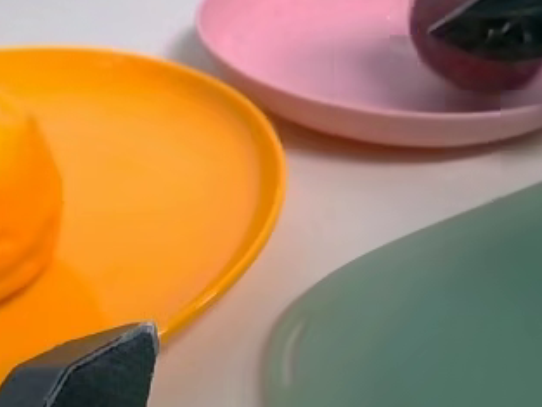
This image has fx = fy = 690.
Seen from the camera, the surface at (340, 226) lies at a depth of 244 mm.
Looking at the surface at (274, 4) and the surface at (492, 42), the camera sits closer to the surface at (492, 42).
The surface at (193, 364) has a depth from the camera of 190 mm.
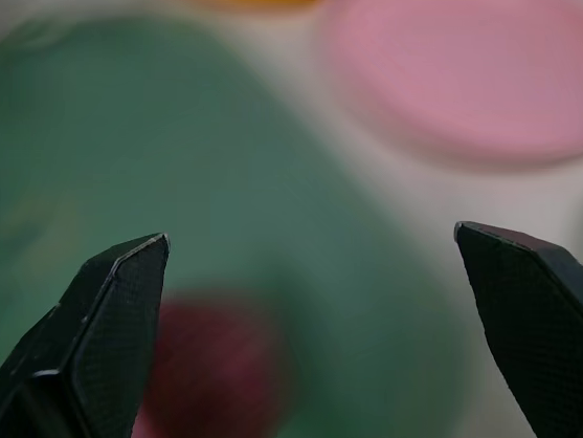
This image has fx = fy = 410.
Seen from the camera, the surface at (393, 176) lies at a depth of 225 mm.
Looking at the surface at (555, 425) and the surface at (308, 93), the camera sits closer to the surface at (555, 425).
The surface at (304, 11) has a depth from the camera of 303 mm.
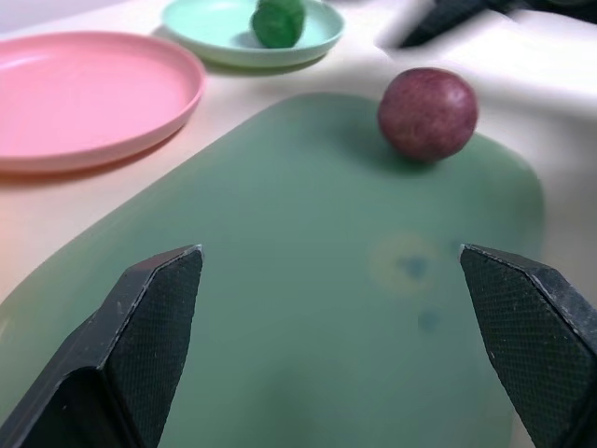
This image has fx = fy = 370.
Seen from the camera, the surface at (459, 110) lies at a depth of 218 mm.
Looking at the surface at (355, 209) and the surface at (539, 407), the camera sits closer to the surface at (539, 407).
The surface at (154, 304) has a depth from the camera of 72 mm.
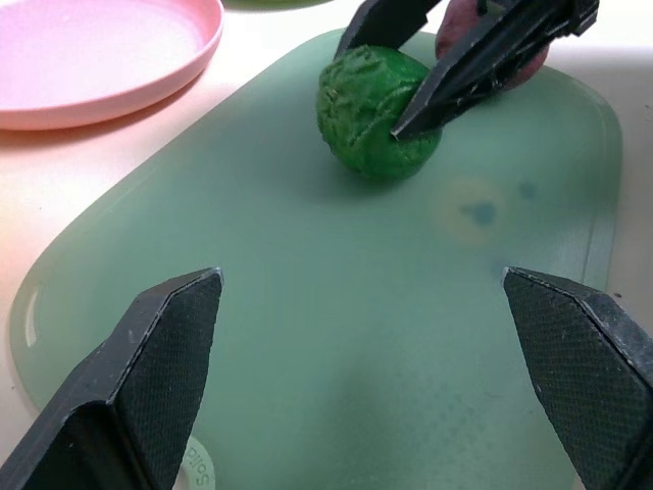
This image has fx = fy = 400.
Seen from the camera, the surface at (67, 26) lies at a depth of 291 mm.
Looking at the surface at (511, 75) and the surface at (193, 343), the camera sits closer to the surface at (193, 343).
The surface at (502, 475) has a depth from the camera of 119 mm.
